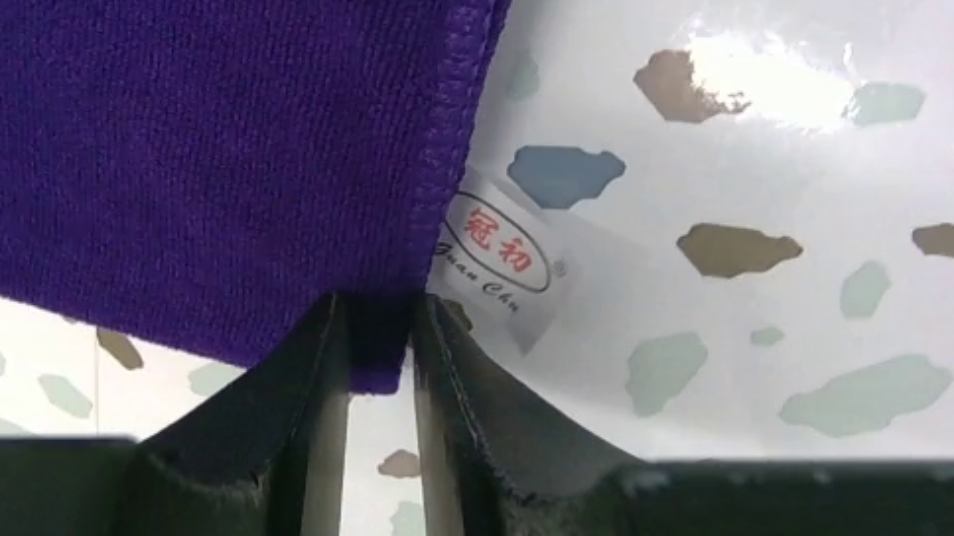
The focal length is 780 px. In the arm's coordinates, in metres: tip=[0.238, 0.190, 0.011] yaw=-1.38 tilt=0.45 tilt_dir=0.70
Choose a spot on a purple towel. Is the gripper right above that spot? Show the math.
Purple towel: at (136, 10)
Going straight down, the gripper lands at: (380, 312)
Offset right in the image ≈ -0.042 m
Offset up in the image ≈ 0.056 m
Image right, in the arm's axes = (cos(yaw), sin(yaw)) = (cos(-1.38), sin(-1.38)) = (0.190, -0.982)
Image up, in the arm's axes = (-sin(yaw), cos(yaw)) = (0.982, 0.190)
Move = offset right · image right + offset up · image up = -0.042 · (0.190, -0.982) + 0.056 · (0.982, 0.190) = (0.047, 0.052) m
Goal = tip + move = (0.238, 0.190) + (0.047, 0.052) = (0.285, 0.242) m
Distance to move = √(0.047² + 0.052²) = 0.070 m
Lined up (within 0.02 m)? 0.070 ≥ 0.02, so no
